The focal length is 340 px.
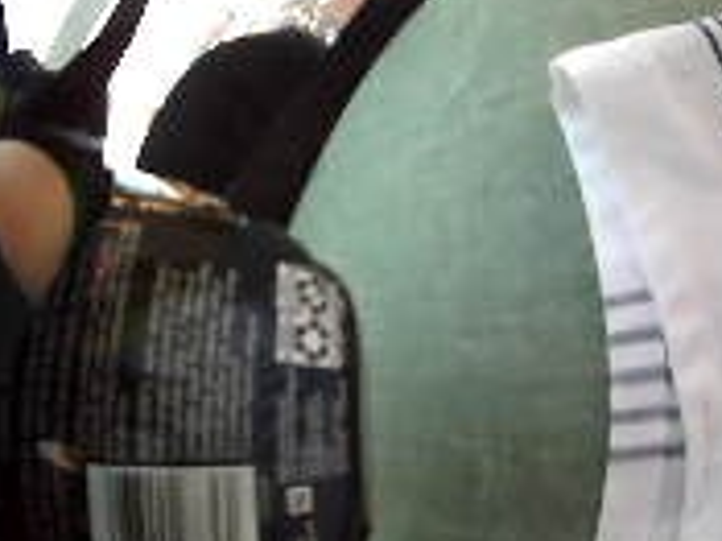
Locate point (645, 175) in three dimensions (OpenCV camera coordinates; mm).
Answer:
(90, -25, 78)

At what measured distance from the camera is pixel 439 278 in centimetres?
15.4

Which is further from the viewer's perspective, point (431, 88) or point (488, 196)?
point (431, 88)

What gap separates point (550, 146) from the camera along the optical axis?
12.1 cm

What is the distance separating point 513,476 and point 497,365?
0.043 meters

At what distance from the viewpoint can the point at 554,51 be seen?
129 mm

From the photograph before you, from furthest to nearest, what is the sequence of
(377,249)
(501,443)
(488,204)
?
(377,249) → (488,204) → (501,443)

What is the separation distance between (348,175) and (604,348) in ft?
0.692

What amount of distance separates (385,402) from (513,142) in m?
0.136

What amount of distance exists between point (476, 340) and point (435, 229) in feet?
0.201

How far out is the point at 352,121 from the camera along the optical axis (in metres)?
0.282

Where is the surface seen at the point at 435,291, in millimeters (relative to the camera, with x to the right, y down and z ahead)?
(34, 10, 154)

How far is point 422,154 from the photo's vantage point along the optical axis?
0.188 m

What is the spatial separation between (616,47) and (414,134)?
0.454ft

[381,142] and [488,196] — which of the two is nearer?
[488,196]

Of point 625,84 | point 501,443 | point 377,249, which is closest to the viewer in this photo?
point 625,84

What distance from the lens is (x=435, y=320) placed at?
0.149 m

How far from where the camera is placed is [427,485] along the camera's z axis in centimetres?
12.3

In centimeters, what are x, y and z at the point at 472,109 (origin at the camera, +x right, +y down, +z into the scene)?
(6.2, -8.7, 16.6)

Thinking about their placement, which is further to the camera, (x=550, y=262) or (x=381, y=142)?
(x=381, y=142)

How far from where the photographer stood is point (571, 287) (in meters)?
0.103

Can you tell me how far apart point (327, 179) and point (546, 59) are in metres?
0.196

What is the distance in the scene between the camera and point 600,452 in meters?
0.079
